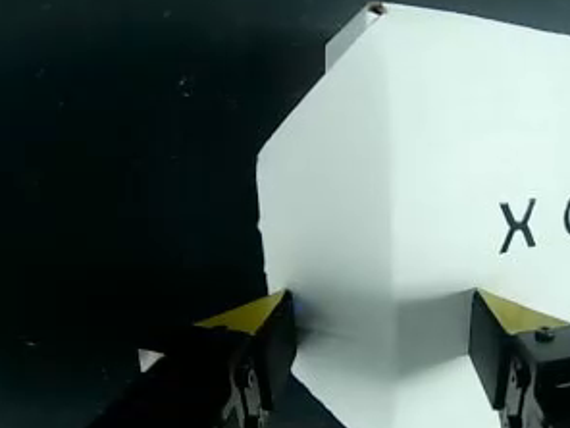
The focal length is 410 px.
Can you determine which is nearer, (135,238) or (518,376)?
(518,376)

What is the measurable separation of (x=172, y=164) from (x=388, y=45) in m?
0.08

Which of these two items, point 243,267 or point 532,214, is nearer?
point 532,214

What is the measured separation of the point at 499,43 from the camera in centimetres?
10.0

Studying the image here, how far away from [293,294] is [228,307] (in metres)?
0.03

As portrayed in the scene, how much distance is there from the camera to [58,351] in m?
0.13

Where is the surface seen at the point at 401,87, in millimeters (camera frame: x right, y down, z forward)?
(30, -33, 98)

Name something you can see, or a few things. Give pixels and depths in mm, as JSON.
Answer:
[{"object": "white box", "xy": [518, 162], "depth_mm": 107}]

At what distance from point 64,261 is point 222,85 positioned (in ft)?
0.27

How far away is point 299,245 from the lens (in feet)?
0.41

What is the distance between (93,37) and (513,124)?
0.460ft

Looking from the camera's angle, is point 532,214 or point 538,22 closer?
point 532,214

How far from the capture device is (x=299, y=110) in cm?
11.6

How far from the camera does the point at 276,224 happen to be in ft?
0.43

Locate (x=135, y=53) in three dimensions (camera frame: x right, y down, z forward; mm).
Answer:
(-52, -50, 122)

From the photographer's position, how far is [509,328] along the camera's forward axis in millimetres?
81

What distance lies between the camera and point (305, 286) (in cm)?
12.6

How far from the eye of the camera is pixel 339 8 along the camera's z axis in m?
0.13
